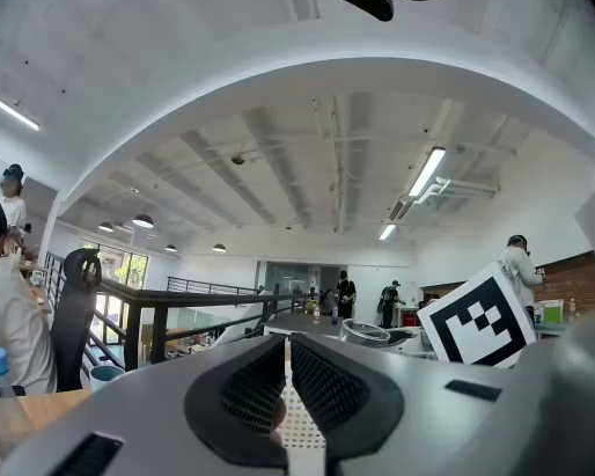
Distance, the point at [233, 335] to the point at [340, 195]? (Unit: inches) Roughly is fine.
160 inches.
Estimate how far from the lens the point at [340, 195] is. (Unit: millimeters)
4075 millimeters.
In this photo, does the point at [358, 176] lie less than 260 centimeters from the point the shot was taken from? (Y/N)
N.
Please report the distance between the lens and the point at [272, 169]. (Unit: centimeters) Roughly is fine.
345 centimeters.
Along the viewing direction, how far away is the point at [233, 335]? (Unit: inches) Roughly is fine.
133 inches.
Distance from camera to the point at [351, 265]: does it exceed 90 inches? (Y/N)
Y.
